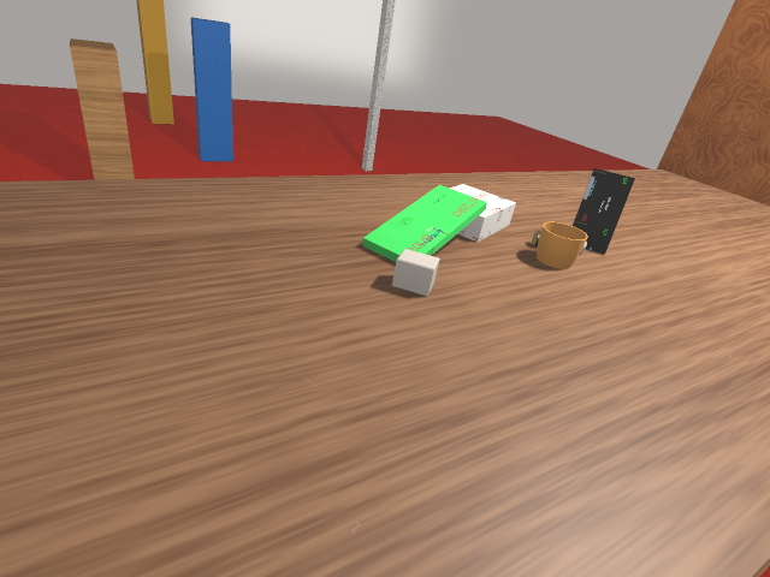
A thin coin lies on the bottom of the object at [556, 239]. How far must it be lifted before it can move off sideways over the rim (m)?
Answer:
0.037
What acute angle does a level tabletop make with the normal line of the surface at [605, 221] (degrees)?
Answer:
21
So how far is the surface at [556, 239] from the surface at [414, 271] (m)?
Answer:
0.196
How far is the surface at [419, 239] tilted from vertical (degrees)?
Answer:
76
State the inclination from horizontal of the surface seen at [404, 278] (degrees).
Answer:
90
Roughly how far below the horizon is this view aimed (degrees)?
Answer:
30
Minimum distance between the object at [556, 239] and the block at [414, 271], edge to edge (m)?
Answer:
0.162
